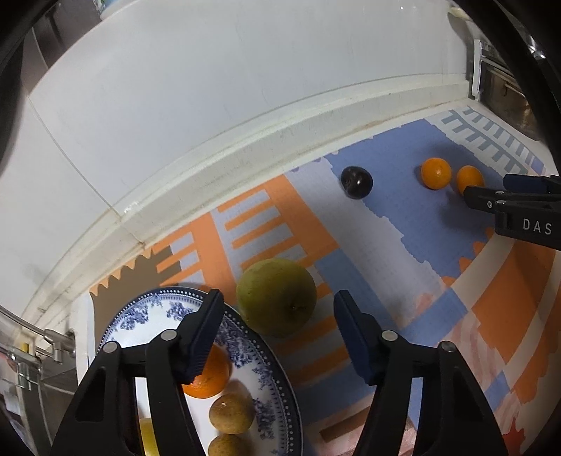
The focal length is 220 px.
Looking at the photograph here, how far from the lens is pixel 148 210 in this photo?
0.693 feet

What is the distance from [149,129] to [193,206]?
10.1 centimetres

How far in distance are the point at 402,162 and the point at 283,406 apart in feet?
0.802

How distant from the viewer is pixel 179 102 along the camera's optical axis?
160mm

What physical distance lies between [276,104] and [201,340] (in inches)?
8.99

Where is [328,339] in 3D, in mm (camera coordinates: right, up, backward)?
(33, -66, -128)

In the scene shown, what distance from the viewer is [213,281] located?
17.7 centimetres

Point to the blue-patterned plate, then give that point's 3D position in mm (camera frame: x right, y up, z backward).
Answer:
(277, 382), at (0, -86, -107)

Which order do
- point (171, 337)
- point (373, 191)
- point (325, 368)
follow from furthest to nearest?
point (373, 191), point (325, 368), point (171, 337)

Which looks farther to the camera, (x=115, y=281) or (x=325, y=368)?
(x=115, y=281)

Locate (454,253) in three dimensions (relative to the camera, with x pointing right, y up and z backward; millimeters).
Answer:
(141, -13, -130)

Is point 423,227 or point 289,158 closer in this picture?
point 423,227

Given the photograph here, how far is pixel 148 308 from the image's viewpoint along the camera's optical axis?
6.47 inches

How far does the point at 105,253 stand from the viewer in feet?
0.705

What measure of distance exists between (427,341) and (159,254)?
25.4 cm

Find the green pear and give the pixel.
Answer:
[276,296]

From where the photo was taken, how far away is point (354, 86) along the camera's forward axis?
215 millimetres

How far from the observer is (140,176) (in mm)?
193

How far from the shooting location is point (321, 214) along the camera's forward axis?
0.186 metres
